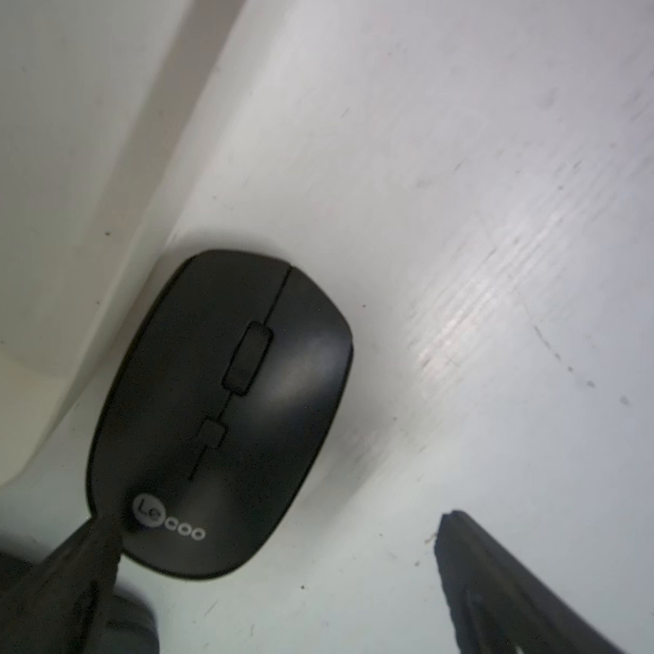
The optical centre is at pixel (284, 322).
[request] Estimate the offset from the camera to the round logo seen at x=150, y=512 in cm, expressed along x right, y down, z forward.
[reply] (-3.7, 5.0, 10.3)
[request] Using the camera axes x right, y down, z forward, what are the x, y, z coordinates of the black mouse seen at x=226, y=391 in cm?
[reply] (-1.5, 1.7, 9.9)
